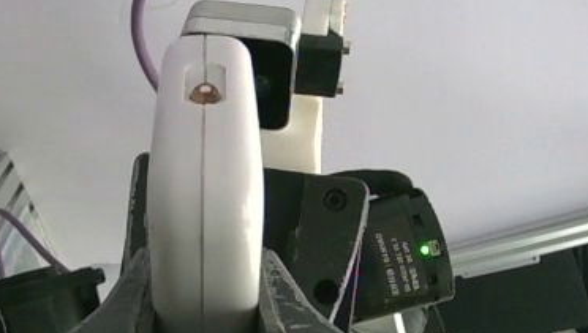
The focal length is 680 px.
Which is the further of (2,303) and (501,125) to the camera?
(501,125)

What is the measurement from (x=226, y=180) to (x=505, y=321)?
1.033 m

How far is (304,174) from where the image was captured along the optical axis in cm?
23.6

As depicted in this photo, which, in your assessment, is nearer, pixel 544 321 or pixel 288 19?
pixel 288 19

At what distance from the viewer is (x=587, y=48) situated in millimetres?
800

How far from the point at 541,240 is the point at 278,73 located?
0.726 meters

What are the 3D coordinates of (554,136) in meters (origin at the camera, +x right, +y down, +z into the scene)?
(0.305, -0.035, 0.845)

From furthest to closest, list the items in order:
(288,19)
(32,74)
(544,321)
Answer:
(544,321) > (32,74) > (288,19)

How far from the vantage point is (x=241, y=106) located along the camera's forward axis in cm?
11.1

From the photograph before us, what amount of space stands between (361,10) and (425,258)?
0.489 meters

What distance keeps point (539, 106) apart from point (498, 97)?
52mm

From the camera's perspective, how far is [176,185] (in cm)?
10.2

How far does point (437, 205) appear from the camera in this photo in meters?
0.875

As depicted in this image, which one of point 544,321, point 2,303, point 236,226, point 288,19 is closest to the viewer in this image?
point 236,226

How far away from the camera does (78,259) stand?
851 millimetres

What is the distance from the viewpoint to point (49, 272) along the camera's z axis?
1.631ft

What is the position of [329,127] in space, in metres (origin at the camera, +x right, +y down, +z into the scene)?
(0.039, -0.046, 0.811)

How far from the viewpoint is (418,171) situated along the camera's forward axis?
850 mm

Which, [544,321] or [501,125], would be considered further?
[544,321]

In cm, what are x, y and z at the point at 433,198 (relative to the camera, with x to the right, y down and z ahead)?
(17.0, 4.0, 87.0)

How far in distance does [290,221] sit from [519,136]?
2.186 feet

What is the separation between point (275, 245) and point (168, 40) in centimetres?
55.0

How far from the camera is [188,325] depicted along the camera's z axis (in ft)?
0.350
